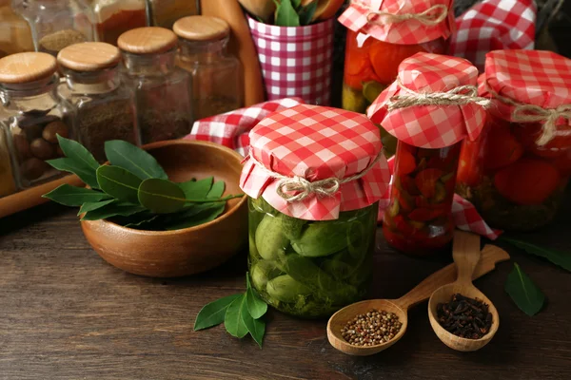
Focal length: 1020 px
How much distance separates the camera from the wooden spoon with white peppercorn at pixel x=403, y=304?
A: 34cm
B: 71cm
B: 71cm
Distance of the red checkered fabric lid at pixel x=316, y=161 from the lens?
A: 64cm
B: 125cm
A: 64cm
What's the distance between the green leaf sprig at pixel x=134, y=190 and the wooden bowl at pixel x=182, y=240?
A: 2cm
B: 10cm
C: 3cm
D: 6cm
D: 6cm
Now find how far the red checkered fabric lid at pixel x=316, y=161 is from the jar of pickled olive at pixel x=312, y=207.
3cm
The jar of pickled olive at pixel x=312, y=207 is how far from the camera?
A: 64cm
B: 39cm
A: 64cm
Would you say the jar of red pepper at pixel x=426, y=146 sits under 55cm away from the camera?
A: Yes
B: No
B: No
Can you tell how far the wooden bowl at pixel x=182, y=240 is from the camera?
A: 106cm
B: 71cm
B: 71cm
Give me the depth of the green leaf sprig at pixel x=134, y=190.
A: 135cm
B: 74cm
B: 74cm
